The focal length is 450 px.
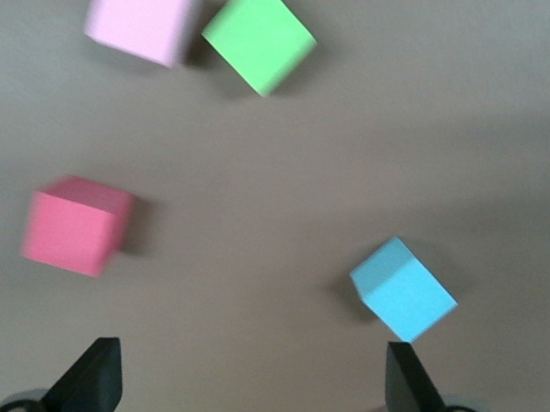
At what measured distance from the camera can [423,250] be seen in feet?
1.459

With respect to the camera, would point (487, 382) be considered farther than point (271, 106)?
Yes

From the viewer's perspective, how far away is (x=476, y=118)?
1.350 feet

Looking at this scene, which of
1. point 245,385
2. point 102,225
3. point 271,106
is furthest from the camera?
point 245,385

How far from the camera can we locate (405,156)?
1.377 ft

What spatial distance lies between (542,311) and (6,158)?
54.8 centimetres

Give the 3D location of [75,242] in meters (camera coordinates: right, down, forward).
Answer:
(-0.163, 0.030, 0.369)

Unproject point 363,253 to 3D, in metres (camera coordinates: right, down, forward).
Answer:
(0.087, 0.046, 0.444)

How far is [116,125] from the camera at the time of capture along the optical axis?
15.99 inches

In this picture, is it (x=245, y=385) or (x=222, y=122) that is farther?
(x=245, y=385)

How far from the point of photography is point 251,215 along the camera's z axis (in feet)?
1.415

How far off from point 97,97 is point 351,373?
1.219 ft

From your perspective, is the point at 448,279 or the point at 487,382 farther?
the point at 487,382

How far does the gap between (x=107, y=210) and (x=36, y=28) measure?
171 mm

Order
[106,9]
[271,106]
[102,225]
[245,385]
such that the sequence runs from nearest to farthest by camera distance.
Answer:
[106,9] → [102,225] → [271,106] → [245,385]

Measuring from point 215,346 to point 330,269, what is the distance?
143 millimetres

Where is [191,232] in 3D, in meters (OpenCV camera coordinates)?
(-0.080, 0.025, 0.434)

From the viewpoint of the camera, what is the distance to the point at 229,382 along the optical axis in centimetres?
47.8

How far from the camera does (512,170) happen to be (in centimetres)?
42.5

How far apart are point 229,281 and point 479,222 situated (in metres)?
0.252

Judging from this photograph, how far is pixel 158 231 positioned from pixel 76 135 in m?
0.114

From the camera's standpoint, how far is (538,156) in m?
0.422

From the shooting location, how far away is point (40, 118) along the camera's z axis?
0.403 metres
